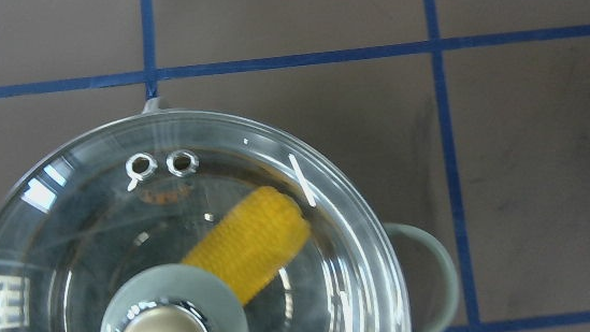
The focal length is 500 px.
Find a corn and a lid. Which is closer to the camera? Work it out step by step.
Corn: pixel (263, 231), depth ≈ 31.0 cm
Lid: pixel (287, 316), depth ≈ 35.8 cm
Comparison: 31.0 < 35.8
Closer: corn
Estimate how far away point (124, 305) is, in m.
0.229
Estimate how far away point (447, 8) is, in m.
0.426
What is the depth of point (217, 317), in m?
0.225
